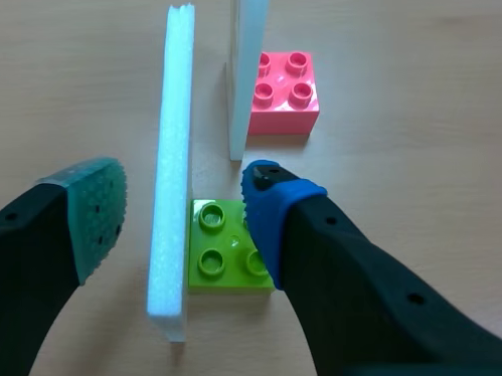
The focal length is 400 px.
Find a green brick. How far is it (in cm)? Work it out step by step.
Position in the image: (226, 264)
Edges: (230, 200), (230, 292)
Apparent span = 292 − 200 = 92 px
Real span ≈ 3.3 cm
Distance = focal length × real span ÷ apparent span = 400 × 3.3 ÷ 92 = 14.3 cm
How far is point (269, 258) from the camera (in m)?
0.093
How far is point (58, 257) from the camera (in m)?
0.080
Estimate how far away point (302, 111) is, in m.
0.167
